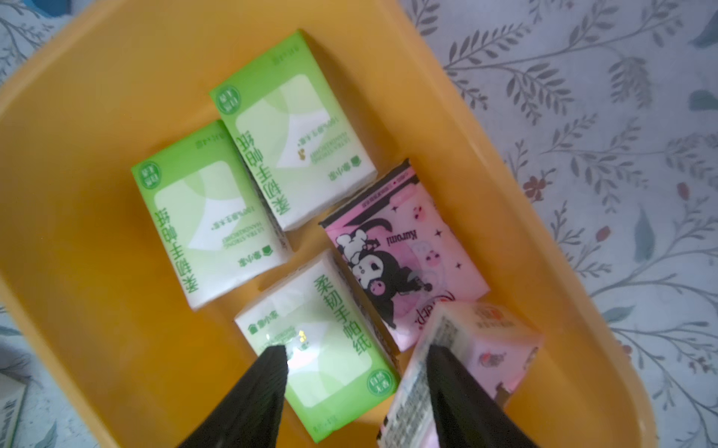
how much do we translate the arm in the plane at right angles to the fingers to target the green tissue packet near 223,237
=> 0.064 meters to the left, 0.028 meters up
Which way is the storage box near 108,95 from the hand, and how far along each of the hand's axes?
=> 0.102 meters to the left, 0.085 meters up, 0.049 meters forward
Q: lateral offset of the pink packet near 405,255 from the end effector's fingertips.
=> 0.022 meters to the right
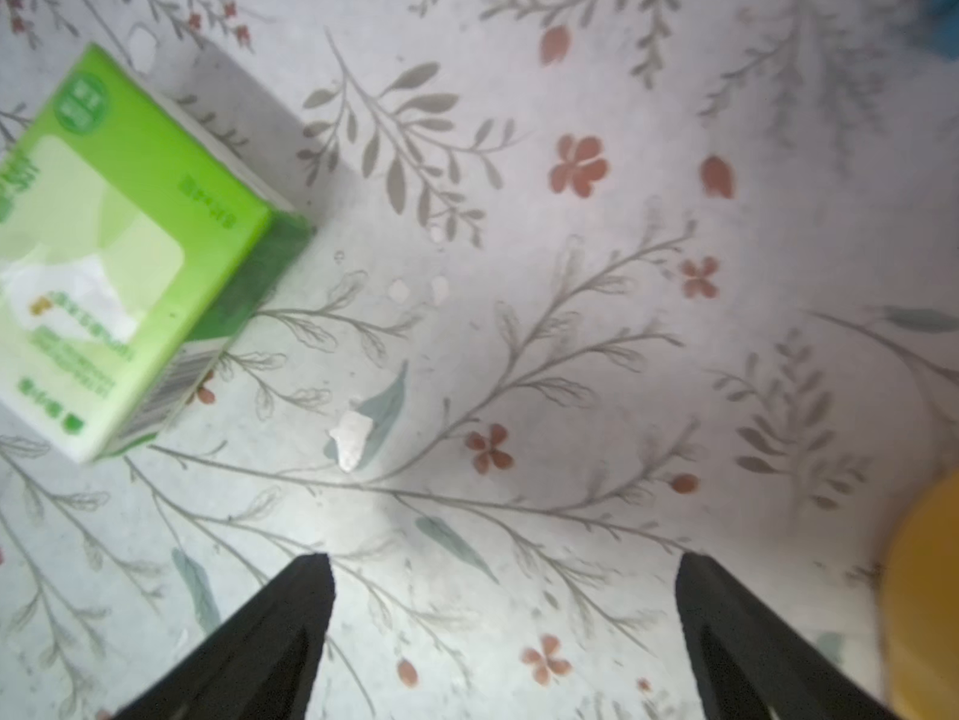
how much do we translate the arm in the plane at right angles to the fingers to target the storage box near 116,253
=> 0.087 meters to the left, 0.066 meters up
